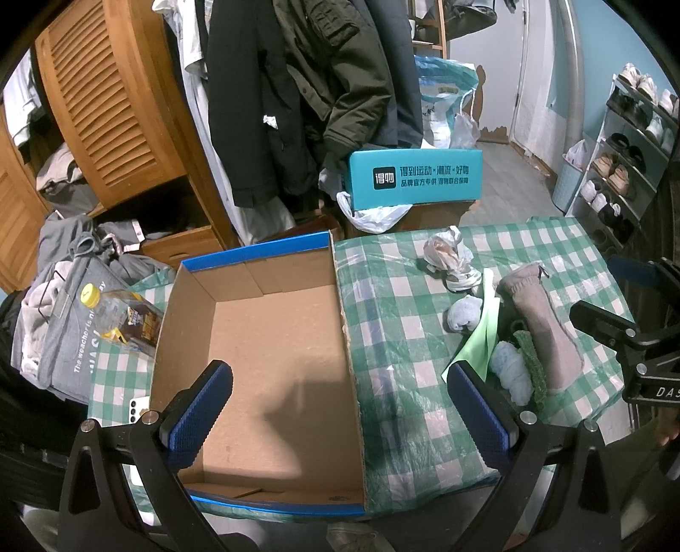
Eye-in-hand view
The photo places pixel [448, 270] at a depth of 14.5 in.
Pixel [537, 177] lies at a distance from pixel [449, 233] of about 60.4 in.
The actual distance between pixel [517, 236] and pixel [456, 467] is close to 16.9 in.
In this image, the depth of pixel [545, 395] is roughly 9.1 in.
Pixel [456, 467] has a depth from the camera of 9.0 in.
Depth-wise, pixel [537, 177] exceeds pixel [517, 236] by 30.2 in.
